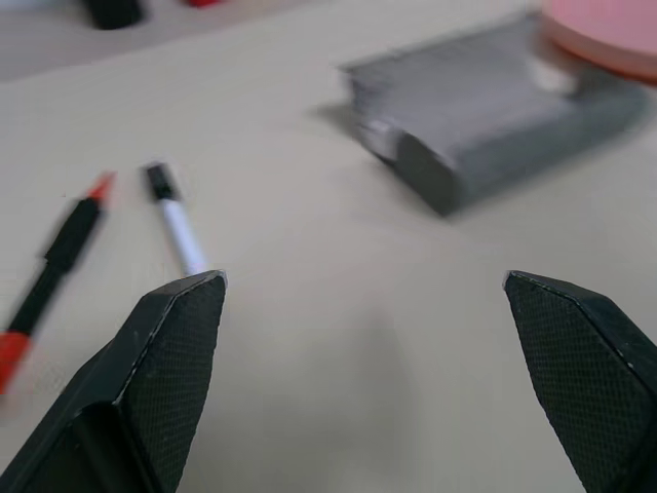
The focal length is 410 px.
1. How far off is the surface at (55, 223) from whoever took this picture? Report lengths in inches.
8.5 inches
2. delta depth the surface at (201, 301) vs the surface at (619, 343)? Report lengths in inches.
0.9 inches
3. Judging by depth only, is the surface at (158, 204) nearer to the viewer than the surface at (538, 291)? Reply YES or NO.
NO
